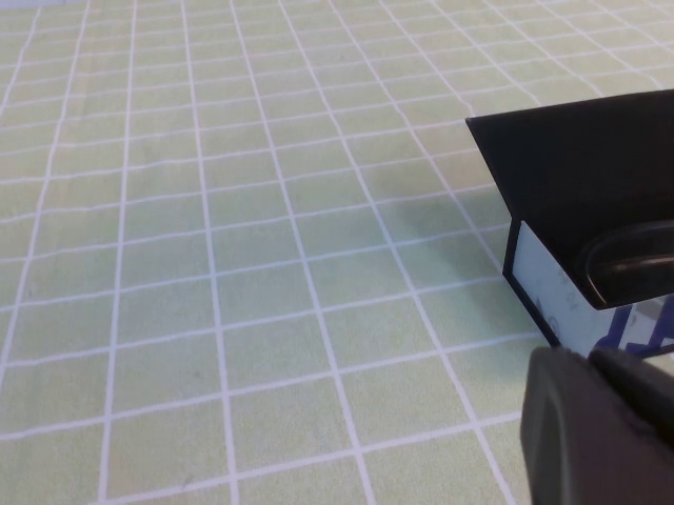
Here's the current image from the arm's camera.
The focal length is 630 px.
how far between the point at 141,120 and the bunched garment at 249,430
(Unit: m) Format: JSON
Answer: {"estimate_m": null}
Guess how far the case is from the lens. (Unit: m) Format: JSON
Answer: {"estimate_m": 0.290}
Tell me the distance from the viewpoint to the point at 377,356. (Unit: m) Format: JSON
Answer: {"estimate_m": 0.282}
